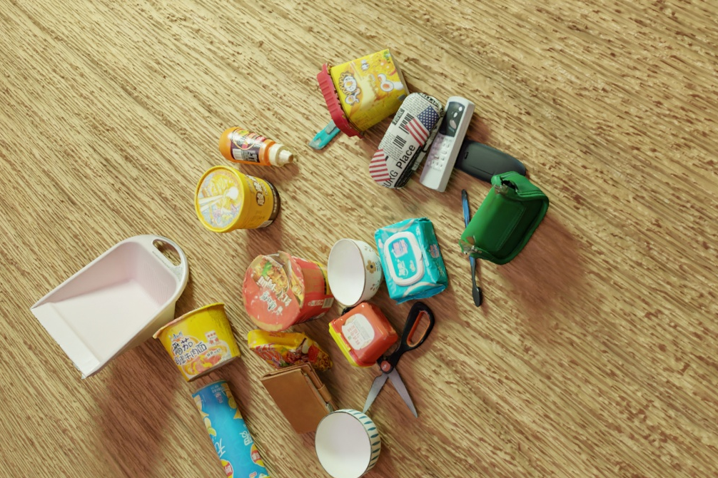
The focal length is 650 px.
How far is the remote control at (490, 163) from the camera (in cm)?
101.7
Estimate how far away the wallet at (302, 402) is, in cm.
114.9
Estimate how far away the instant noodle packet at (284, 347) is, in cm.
115.7
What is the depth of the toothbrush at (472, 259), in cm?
103.5
